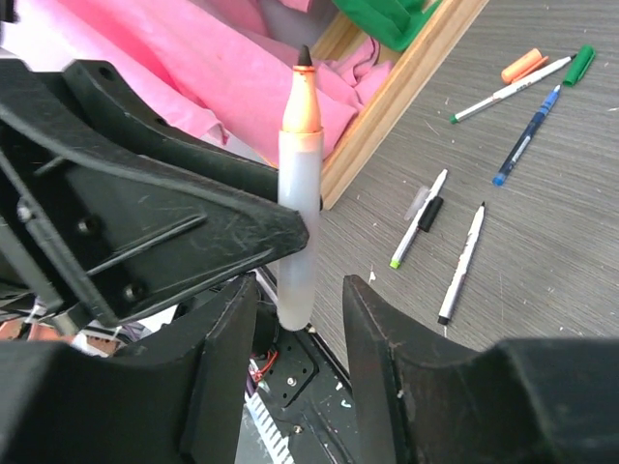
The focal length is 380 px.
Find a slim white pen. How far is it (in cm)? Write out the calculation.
Position in the image: (448, 306)
Edges: (441, 324), (485, 204)
Span in the image = √((485 - 441)² + (324 - 204)²) = 128 px
True span ≈ 13.2 cm
Depth = focal length × true span / span in the image = 380 × 13.2 / 128 = 39.2 cm
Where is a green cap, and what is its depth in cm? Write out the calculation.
Position in the image: (581, 63)
Edges: (568, 85), (590, 45)
Span in the image = √((590 - 568)² + (85 - 45)²) = 46 px
True span ≈ 4.4 cm
Depth = focal length × true span / span in the image = 380 × 4.4 / 46 = 36.3 cm
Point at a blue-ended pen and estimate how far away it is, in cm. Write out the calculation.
Position in the image: (525, 139)
Edges: (495, 185), (559, 85)
Span in the image = √((559 - 495)² + (185 - 85)²) = 119 px
True span ≈ 12.1 cm
Depth = focal length × true span / span in the image = 380 × 12.1 / 119 = 38.6 cm
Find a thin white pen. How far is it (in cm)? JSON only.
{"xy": [527, 81], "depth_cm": 40.9}
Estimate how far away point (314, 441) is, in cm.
41.5
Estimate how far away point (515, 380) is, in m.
0.033
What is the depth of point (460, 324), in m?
0.365
